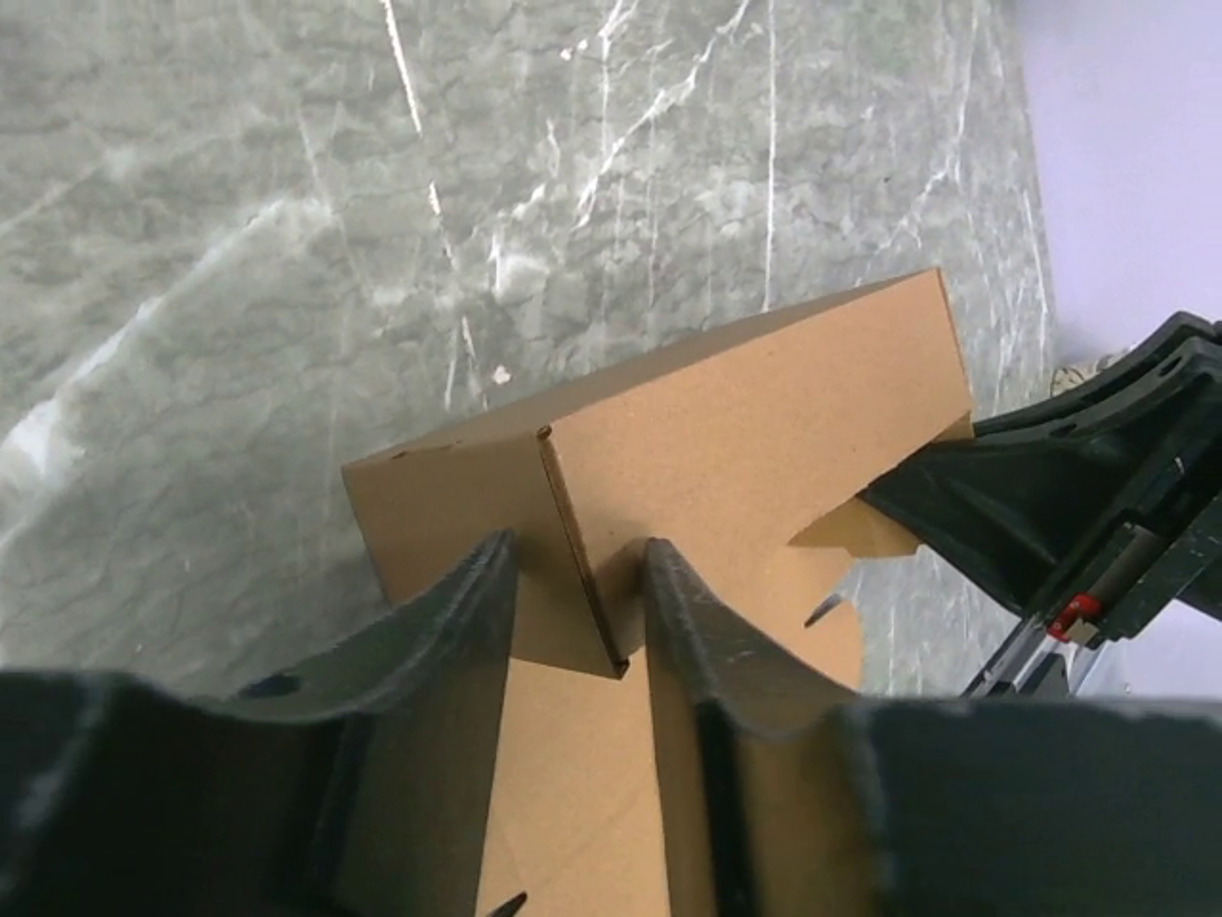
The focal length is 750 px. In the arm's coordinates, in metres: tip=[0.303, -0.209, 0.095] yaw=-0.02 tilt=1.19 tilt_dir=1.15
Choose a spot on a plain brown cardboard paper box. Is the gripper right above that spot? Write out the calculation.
Plain brown cardboard paper box: at (728, 444)
Going straight down, the gripper lands at: (578, 552)
Error right in the picture ≈ 0.038 m
Error up in the picture ≈ 0.026 m
Picture right, in the arm's axes = (cos(yaw), sin(yaw)) = (cos(-0.02), sin(-0.02)) = (1.000, -0.020)
Picture up, in the arm's axes = (-sin(yaw), cos(yaw)) = (0.020, 1.000)
Move = error right × picture right + error up × picture up = 0.038 × (1.000, -0.020) + 0.026 × (0.020, 1.000) = (0.039, 0.025) m
Goal = tip + move = (0.303, -0.209) + (0.039, 0.025) = (0.342, -0.184) m
Distance to move = √(0.039² + 0.025²) = 0.046 m
Lined up (within 0.02 m)? 0.046 ≥ 0.02, so no
